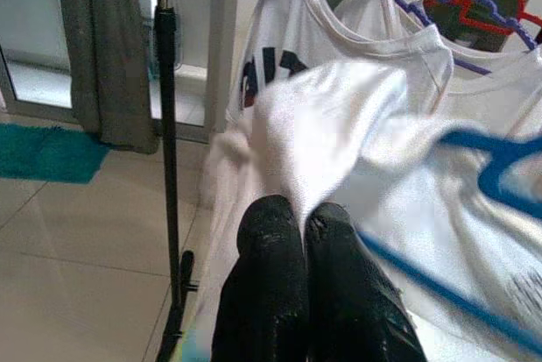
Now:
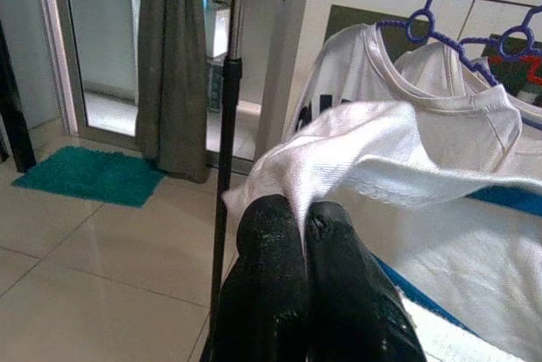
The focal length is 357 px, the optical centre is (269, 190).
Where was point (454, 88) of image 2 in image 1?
[392, 32]
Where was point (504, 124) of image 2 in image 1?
[438, 64]
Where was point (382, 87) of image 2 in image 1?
[321, 34]
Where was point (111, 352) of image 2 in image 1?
[73, 332]
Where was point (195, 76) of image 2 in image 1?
[131, 38]
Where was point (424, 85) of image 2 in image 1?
[363, 30]
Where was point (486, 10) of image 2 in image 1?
out of view
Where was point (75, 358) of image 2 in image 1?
[35, 342]
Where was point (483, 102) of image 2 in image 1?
[418, 43]
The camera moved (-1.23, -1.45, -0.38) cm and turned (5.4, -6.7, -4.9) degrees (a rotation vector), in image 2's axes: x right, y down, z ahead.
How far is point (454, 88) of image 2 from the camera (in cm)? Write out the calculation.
In image 1: (392, 32)
Lens distortion: small
Without the rotation = (392, 32) rotated by (-5.4, 6.7, 4.9) degrees = (448, 77)
Shift in y = 77 − 88 = -11 px
Pixels from centre = 77 − 190 = -113 px
Depth = (focal length × move down − pixels from centre × move ahead) ÷ shift = (357 × (-1.45) − (-113) × (-0.38)) ÷ (-11) = (-517.65 − 42.94) ÷ (-11) = -560.59 ÷ (-11) = 51.0 cm
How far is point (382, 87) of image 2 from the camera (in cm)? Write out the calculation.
In image 1: (321, 34)
Lens distortion: small
Without the rotation = (321, 34) rotated by (-5.4, 6.7, 4.9) degrees = (374, 76)
Shift in y = 76 − 87 = -11 px
Pixels from centre = 76 − 190 = -114 px
Depth = (focal length × move down − pixels from centre × move ahead) ÷ shift = (357 × (-1.45) − (-114) × (-0.38)) ÷ (-11) = (-517.65 − 43.32) ÷ (-11) = -560.97 ÷ (-11) = 51.0 cm
